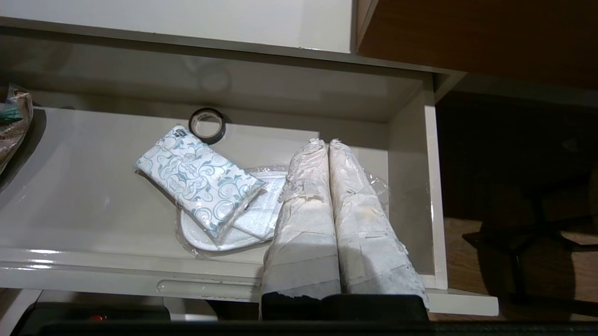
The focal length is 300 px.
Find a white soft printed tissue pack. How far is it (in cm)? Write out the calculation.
Pixel: (210, 187)
Opposite edges: (176, 202), (218, 154)
Size in the image = √((218 − 176)² + (202 − 154)²) = 64 px
Actual size ≈ 9.5 cm
Distance from the camera = focal length × actual size / size in the image = 300 × 9.5 / 64 = 44.5 cm
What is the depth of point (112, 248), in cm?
47.2
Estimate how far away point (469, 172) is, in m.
0.947
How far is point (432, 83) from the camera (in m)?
0.410
